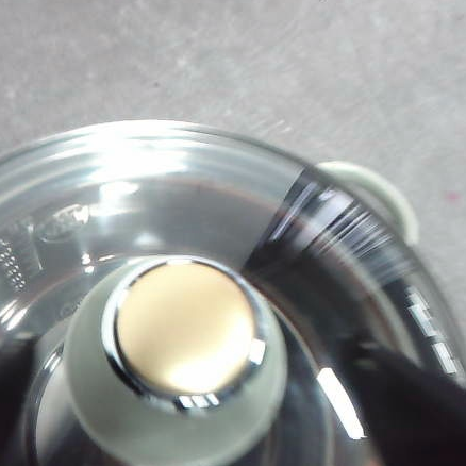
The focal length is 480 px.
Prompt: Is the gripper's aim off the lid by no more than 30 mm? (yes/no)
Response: Yes

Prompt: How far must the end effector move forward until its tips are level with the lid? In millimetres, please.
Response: About 17 mm

